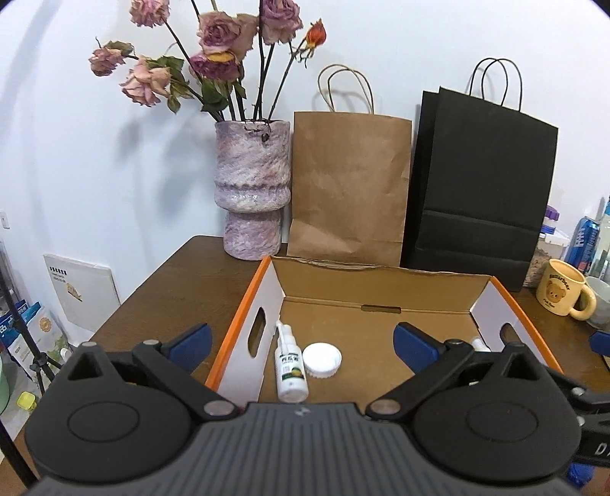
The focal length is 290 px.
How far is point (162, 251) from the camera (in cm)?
66.0
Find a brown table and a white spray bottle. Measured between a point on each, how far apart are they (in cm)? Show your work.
Brown table: at (164, 289), depth ≈ 40.3 cm
White spray bottle: at (290, 366), depth ≈ 25.7 cm
Difference in the image plane ≈ 21.0 cm
Depth difference = 40.3 - 25.7 = 14.6 cm
Straight-line distance = √(difference in the image plane² + depth difference²) = √(21.0² + 14.6²) = 25.6 cm
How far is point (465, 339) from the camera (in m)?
0.330
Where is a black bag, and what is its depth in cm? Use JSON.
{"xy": [480, 187], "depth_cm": 38.7}
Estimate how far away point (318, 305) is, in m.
0.392
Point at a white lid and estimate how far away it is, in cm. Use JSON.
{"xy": [322, 359], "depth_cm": 28.3}
